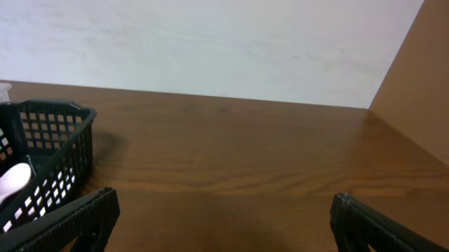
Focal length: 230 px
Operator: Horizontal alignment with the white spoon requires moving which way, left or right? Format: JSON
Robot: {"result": "left"}
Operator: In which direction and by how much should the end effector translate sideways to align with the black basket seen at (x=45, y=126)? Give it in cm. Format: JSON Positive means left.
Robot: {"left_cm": 27}
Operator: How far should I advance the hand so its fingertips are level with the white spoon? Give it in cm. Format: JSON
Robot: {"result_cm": 16}
